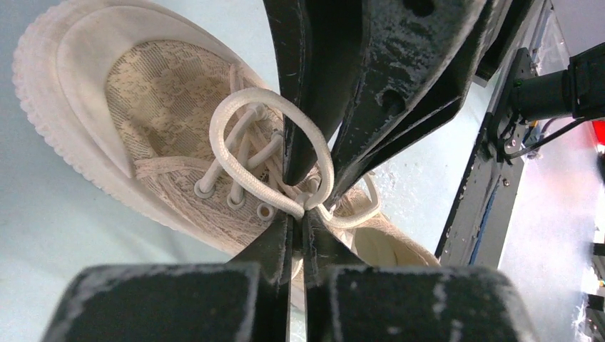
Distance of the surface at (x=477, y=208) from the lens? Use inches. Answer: about 15.0 in
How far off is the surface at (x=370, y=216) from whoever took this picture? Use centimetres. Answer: about 17.3 cm
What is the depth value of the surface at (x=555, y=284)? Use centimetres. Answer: about 52.1 cm
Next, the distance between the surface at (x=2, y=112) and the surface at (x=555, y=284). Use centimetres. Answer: about 72.0 cm
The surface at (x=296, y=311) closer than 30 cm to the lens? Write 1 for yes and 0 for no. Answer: 1
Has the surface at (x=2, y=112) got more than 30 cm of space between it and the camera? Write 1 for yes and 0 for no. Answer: 0
